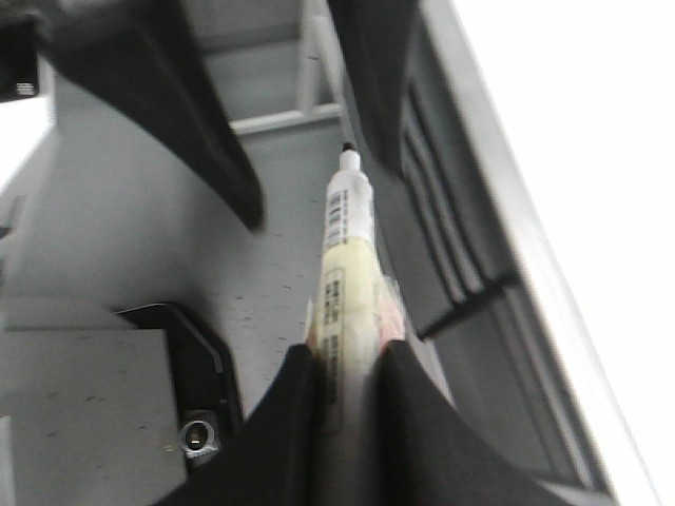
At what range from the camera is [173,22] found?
11.5 cm

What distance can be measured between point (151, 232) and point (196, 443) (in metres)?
0.501

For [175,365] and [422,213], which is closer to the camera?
[422,213]

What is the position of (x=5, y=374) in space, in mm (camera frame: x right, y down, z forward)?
(-322, 127, 499)

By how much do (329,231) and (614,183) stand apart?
185 mm

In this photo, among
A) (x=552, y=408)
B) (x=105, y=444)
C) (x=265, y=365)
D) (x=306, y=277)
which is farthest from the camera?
(x=306, y=277)

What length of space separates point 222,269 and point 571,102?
93.4cm

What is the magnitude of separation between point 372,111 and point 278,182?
1070mm

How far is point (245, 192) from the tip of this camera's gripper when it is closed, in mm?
56

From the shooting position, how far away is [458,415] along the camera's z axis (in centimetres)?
8.2

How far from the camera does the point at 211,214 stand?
1.162m

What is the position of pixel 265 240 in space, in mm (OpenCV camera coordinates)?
(-171, -2, 1147)

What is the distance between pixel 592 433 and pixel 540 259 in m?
0.090

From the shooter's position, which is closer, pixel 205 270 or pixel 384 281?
pixel 384 281

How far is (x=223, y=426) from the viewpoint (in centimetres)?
88.6

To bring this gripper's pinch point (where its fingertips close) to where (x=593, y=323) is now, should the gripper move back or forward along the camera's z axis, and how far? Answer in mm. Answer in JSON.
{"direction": "forward", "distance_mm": 147}

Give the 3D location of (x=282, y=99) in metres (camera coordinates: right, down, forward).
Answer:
(-0.147, -0.350, 1.272)

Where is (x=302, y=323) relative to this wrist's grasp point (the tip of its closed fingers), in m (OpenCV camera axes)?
(-0.085, 0.139, 0.969)

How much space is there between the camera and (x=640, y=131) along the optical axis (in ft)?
0.824

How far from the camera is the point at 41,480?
1.647ft

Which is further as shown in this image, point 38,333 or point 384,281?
point 38,333

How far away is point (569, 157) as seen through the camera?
0.275 m

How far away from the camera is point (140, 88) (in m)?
0.111

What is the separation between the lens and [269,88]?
50.51 inches

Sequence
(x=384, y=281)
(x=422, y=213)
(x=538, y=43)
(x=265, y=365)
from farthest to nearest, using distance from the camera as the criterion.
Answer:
(x=265, y=365)
(x=422, y=213)
(x=538, y=43)
(x=384, y=281)

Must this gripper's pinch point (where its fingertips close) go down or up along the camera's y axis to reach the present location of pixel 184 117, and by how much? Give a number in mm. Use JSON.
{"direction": "up", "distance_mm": 60}

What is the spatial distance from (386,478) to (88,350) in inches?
25.92
